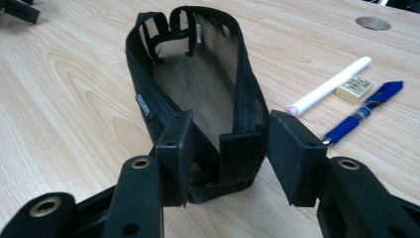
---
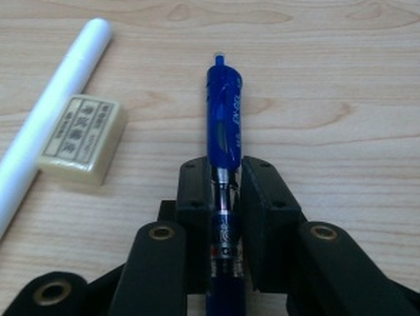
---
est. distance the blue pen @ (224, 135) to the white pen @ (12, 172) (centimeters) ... 7.6
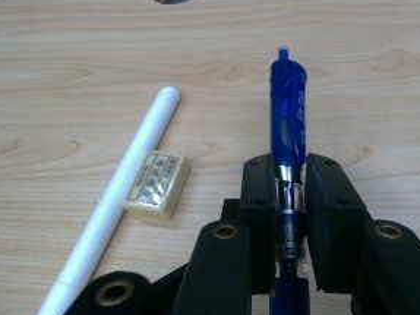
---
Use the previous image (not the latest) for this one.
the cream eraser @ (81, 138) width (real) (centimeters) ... 2.3
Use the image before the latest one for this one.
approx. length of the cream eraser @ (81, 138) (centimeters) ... 3.4
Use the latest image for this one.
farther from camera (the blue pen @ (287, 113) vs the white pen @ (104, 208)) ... white pen
